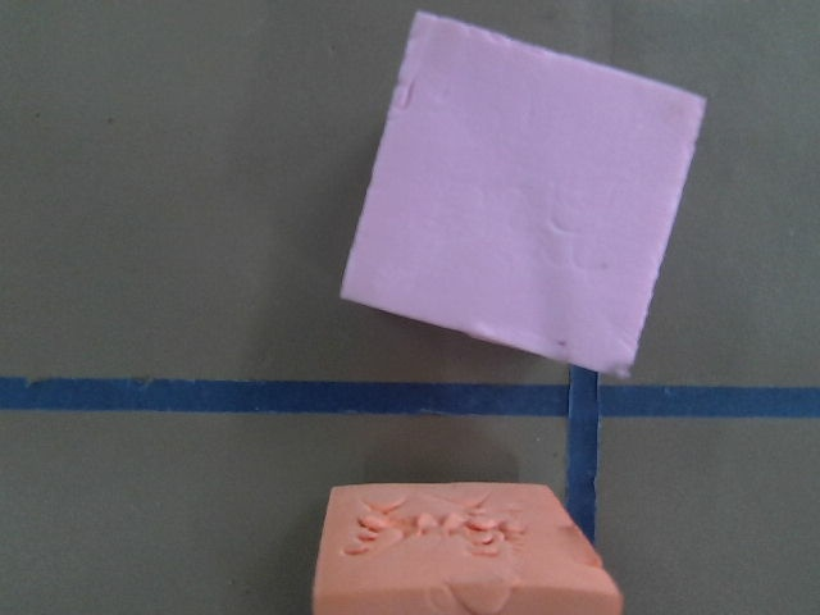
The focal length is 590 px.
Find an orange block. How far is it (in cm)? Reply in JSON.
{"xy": [459, 547], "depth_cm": 12.3}
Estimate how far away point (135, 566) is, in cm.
17.6
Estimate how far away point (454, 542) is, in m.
0.12
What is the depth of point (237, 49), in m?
0.17
